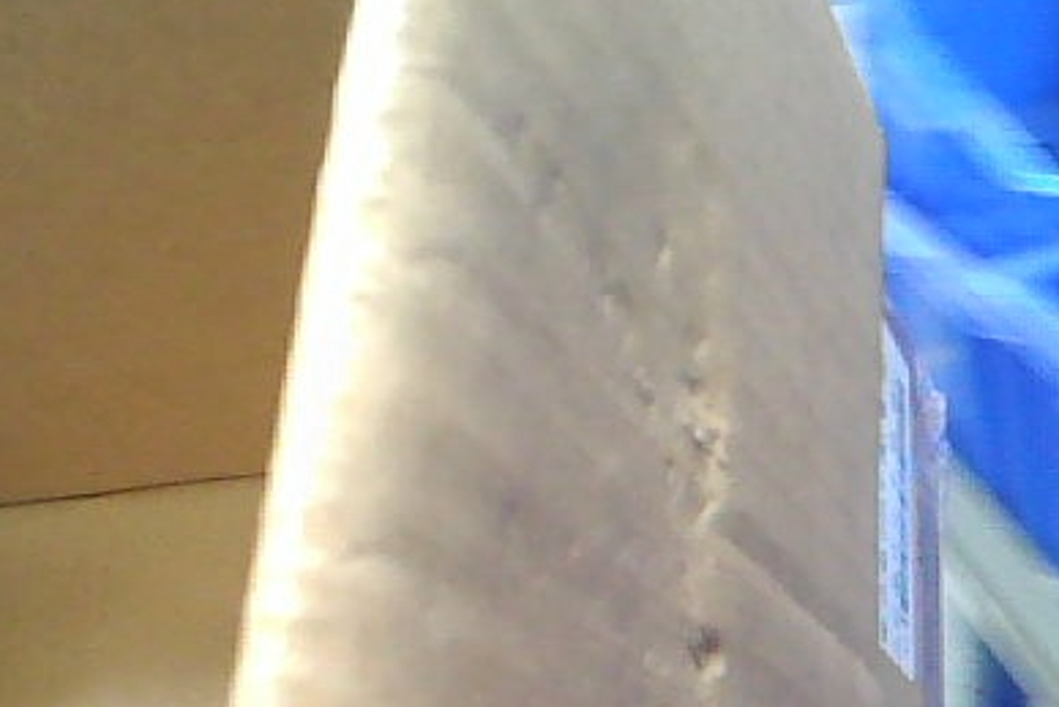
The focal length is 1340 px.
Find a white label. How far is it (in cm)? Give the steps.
Location: (899, 558)
Endpoints: (899, 348), (899, 664)
Apparent size = 664 − 348 = 316 px
True size ≈ 5.3 cm
Depth = focal length × true size / apparent size = 1340 × 5.3 / 316 = 22.5 cm
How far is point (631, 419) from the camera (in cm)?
12.0
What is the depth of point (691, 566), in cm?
12.8
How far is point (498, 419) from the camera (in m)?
0.099
